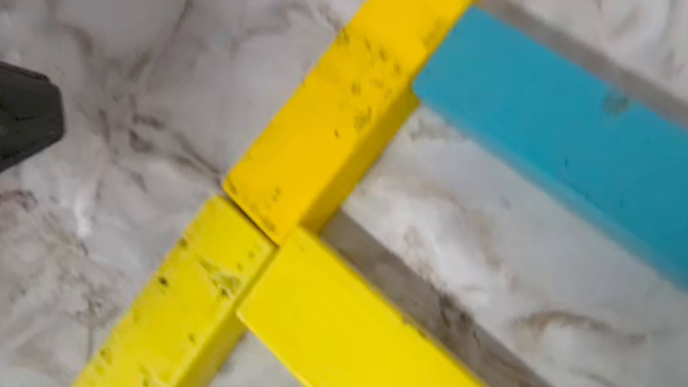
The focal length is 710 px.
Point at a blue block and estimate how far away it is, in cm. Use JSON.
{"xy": [631, 169], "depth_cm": 17.4}
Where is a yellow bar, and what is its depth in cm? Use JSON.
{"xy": [175, 335], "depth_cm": 20.1}
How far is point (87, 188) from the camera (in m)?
0.251
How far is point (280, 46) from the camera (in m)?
0.243
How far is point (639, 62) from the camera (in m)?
0.197
